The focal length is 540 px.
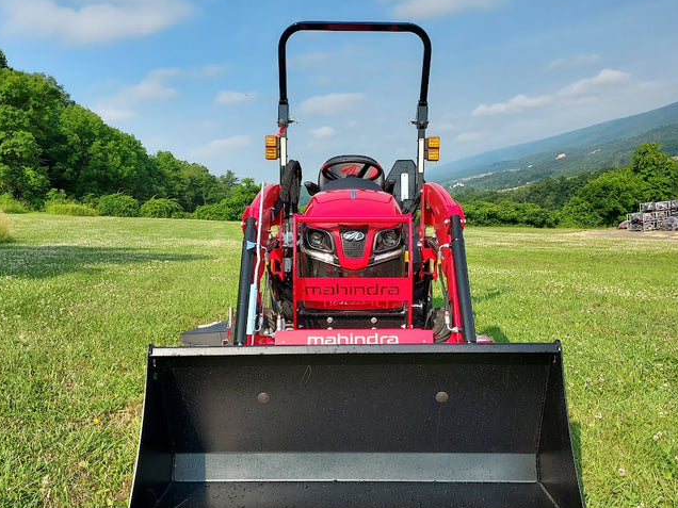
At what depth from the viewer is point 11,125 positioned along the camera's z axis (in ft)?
145

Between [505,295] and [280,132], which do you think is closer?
[280,132]

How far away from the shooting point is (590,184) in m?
57.7

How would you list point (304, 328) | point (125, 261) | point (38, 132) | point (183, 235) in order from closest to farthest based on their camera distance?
point (304, 328) < point (125, 261) < point (183, 235) < point (38, 132)

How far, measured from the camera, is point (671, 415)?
139 inches

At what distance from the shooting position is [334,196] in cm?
415

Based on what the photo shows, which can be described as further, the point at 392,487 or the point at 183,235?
the point at 183,235

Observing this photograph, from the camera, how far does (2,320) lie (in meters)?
5.29

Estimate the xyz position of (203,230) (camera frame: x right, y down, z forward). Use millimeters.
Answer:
(-7802, -1331, 30959)

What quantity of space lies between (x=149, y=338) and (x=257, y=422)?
9.68 feet

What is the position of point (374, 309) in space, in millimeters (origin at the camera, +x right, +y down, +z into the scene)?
(264, 414, 4015)

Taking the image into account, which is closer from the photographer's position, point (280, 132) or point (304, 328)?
point (304, 328)

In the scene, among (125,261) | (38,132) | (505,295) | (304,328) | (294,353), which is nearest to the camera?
(294,353)

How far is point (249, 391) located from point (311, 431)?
368mm

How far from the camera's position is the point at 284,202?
4.56m

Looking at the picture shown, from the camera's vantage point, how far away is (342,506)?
2409mm

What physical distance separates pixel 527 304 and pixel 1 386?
653 centimetres

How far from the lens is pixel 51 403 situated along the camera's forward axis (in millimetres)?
3491

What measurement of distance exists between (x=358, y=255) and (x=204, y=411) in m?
1.61

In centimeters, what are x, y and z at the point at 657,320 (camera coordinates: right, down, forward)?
(384, 80, 657)

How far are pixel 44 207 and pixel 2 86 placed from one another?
10.3 m

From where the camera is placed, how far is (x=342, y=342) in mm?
3599

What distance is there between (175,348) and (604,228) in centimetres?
5242
